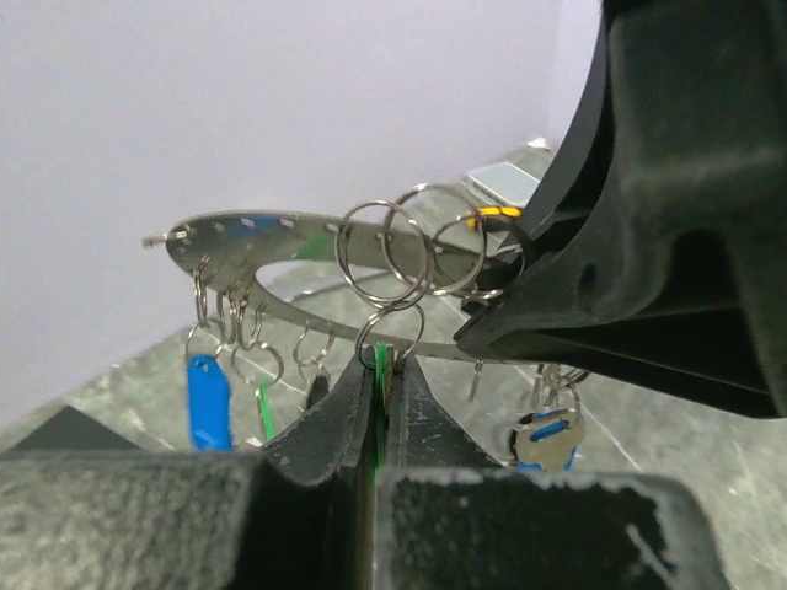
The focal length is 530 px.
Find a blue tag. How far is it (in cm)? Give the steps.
Pixel: (205, 380)
Endpoints: (188, 404), (228, 401)
Size in pixels = √((228 − 188)² + (404 − 401)²) = 40 px
Real size ≈ 1.5 cm
Depth = focal length × real size / size in pixels = 530 × 1.5 / 40 = 19.9 cm
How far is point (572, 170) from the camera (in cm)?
9.5
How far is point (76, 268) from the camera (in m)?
0.429
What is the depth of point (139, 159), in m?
0.427
